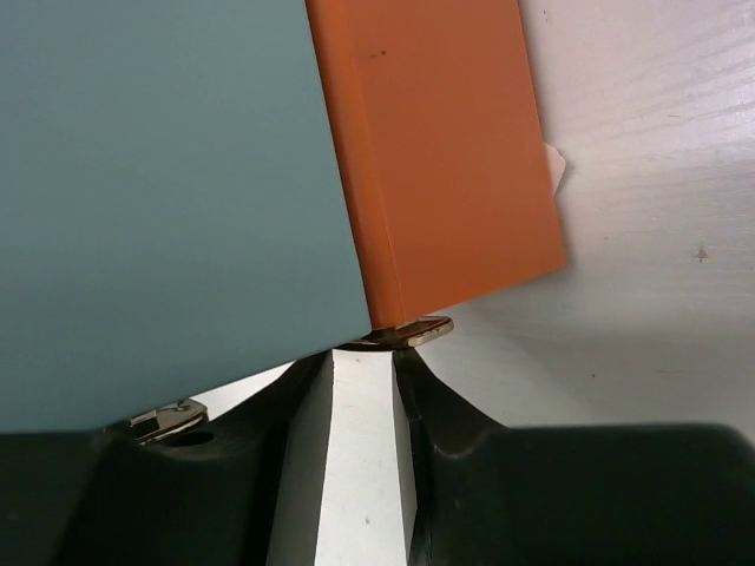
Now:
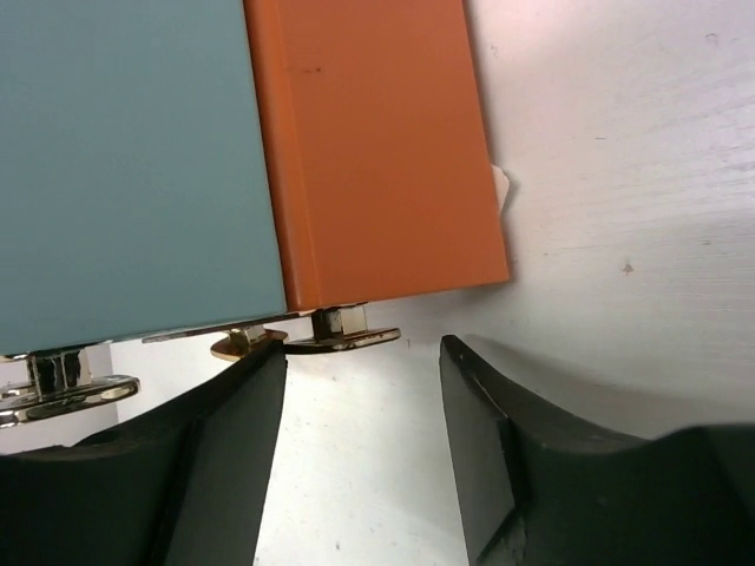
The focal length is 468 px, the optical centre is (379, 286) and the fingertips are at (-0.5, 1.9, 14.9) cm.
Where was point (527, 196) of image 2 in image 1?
[585, 176]
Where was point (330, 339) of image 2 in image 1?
[387, 336]
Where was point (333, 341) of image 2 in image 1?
[390, 339]
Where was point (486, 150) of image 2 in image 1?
[539, 128]
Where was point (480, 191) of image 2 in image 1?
[538, 175]
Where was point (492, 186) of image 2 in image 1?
[546, 168]
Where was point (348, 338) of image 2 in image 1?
[405, 336]
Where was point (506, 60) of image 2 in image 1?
[558, 26]
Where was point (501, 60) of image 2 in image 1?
[553, 26]
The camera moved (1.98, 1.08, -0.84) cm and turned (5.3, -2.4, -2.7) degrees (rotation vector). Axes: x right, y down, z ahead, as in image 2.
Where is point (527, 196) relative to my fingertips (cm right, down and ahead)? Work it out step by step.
Match in image 1: (585, 176)
Lens distortion: small
Without the rotation = (585, 176) rotated by (-5.3, 2.4, 2.7) degrees = (609, 229)
Shift in x = 609 - 527 = 82 px
Pixels from centre = 609 - 379 = 230 px
Depth = (focal length * move right - pixels from centre * move ahead) / shift = (468 * 1.98 - 230 * (-0.84)) / 82 = (926.64 - (-193.2)) / 82 = 1119.84 / 82 = 13.7 cm
Right of the camera = (x - centre x) * depth / focal length = (527 - 379) * 13.7 / 468 = 4.3 cm
Down from the camera = (y - centre y) * depth / focal length = (196 - 286) * 13.7 / 468 = -2.6 cm
Offset = (right, down, depth) - fingertips = (4.3, -2.6, 13.7) - (-0.5, 1.9, 14.9) = (4.8, -4.5, -1.2) cm
Between the fingers? no
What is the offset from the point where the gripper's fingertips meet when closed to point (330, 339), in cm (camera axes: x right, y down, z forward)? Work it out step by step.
Match in image 1: (387, 336)
Lens distortion: small
Without the rotation = (387, 336) rotated by (-5.3, 2.4, 2.7) degrees = (403, 381)
Shift in x = 403 - 330 = 73 px
Pixels from centre = 403 - 379 = 24 px
Depth = (focal length * move right - pixels from centre * move ahead) / shift = (468 * 1.98 - 24 * (-0.84)) / 73 = (926.64 - (-20.16)) / 73 = 946.8 / 73 = 13.0 cm
Right of the camera = (x - centre x) * depth / focal length = (330 - 379) * 13.0 / 468 = -1.4 cm
Down from the camera = (y - centre y) * depth / focal length = (339 - 286) * 13.0 / 468 = 1.5 cm
Offset = (right, down, depth) - fingertips = (-1.4, 1.5, 13.0) - (-0.5, 1.9, 14.9) = (-0.9, -0.4, -1.9) cm
Between the fingers? maybe
